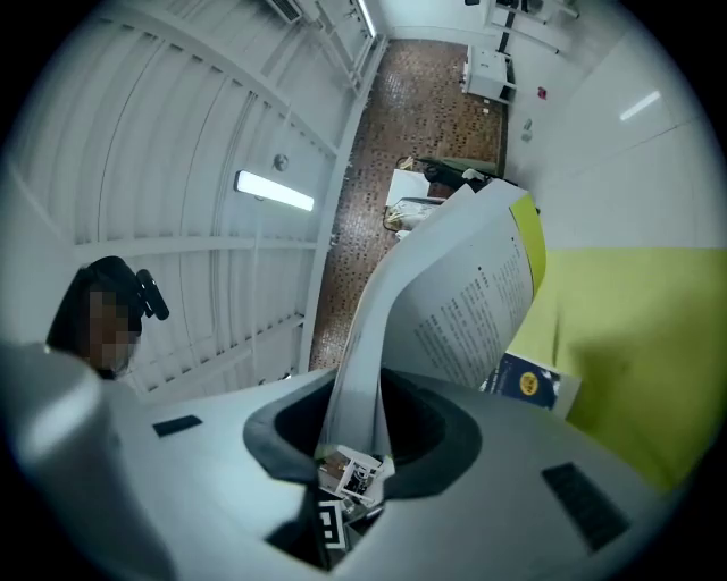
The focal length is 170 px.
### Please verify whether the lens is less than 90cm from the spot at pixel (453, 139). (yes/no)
no

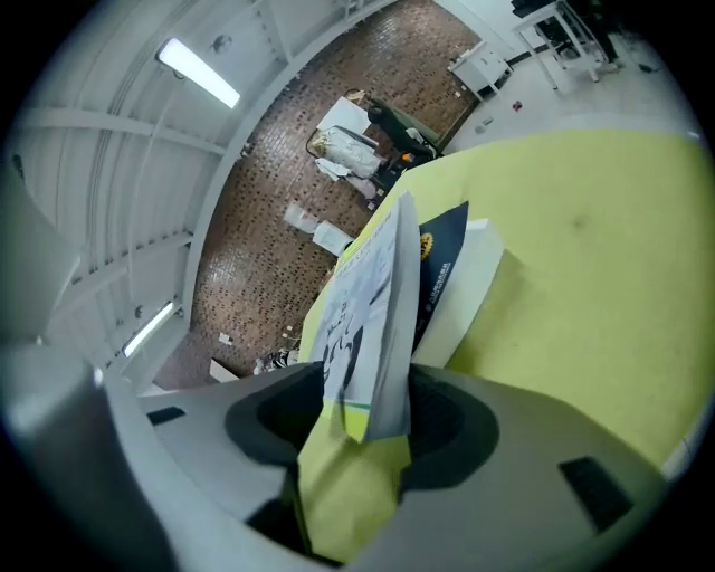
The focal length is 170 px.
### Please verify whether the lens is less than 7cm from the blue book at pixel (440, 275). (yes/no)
no

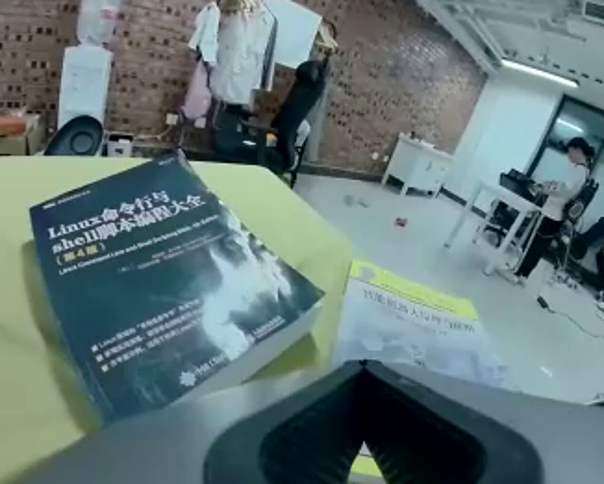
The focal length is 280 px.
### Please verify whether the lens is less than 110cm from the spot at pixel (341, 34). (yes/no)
no

